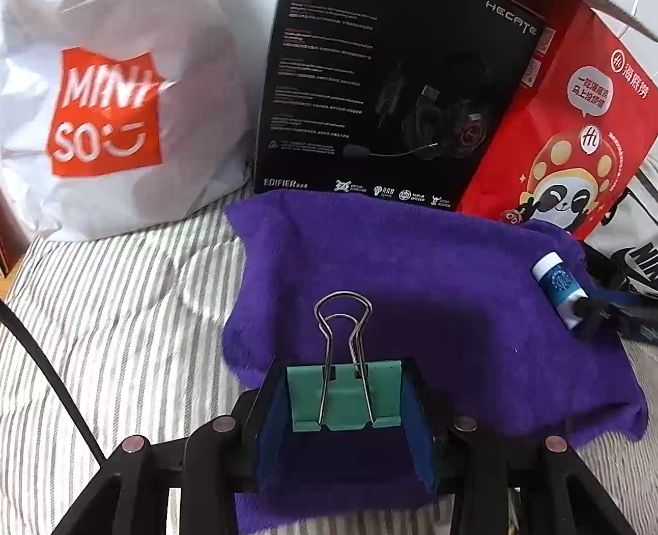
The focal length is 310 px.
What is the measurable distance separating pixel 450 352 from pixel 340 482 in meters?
0.118

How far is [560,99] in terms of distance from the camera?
0.193m

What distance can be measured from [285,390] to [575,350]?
28.4 centimetres

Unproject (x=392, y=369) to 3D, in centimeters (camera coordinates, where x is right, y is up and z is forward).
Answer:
(2.3, -3.7, 10.7)

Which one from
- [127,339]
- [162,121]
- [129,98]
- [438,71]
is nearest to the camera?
[129,98]

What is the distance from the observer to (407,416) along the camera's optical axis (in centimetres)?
9.5

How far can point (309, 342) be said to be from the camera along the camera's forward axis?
190mm

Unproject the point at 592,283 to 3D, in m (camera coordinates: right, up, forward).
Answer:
(0.287, -0.013, 0.251)

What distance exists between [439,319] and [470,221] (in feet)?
0.331

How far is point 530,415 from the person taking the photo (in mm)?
179

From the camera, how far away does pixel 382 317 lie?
0.213 metres

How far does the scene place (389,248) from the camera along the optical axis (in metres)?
0.254

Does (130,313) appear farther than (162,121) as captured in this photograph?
Yes

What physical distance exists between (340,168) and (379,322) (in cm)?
14.0

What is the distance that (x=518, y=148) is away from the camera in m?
0.237

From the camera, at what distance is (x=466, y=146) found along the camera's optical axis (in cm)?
25.3

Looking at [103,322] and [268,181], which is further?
[268,181]

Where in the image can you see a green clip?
(346,397)
